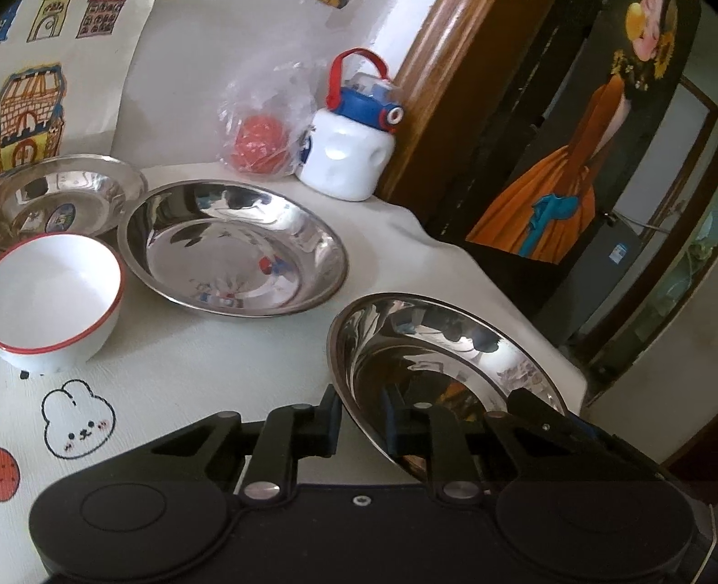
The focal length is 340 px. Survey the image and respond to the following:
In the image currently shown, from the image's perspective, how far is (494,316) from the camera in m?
0.339

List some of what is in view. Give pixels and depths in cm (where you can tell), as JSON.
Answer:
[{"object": "tilted shiny steel dish", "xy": [443, 361]}, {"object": "red-rimmed white bowl", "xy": [56, 297]}, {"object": "large shallow steel plate", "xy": [233, 245], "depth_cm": 24.4}, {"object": "white cartoon-printed tabletop", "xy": [231, 361], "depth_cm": 18.0}]

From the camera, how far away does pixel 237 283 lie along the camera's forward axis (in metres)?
0.220

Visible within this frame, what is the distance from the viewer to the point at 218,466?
0.067m

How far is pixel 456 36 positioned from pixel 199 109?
1.114 feet

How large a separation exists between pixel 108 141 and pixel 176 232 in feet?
0.521

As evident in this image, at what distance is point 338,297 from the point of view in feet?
0.858

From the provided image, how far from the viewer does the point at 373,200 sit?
448 mm

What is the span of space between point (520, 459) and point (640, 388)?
146.8 centimetres

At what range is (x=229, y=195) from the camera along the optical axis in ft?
0.853

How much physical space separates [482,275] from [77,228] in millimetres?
430

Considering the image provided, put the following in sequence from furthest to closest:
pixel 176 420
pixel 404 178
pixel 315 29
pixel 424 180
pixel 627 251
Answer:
pixel 627 251 > pixel 424 180 > pixel 404 178 > pixel 315 29 > pixel 176 420

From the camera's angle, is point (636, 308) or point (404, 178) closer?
point (404, 178)

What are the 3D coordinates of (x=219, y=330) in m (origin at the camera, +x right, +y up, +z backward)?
(-0.084, -0.022, -0.192)

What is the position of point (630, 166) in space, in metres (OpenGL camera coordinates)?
(0.969, 0.467, -0.871)

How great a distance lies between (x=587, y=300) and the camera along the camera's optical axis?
1.493m

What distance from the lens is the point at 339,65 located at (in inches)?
13.53

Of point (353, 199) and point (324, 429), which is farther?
point (353, 199)
